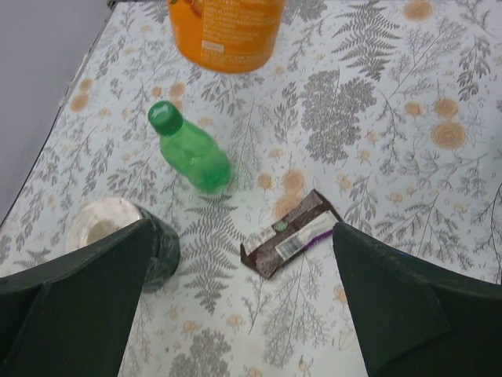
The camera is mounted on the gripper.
> Would the tape roll at (119,210) get closer to the centre if the camera's view shifted left?
yes
> Scanning this photo from bottom to top, which of the tape roll at (119,210) or the green bottle at (193,150) do you reach last?
the green bottle
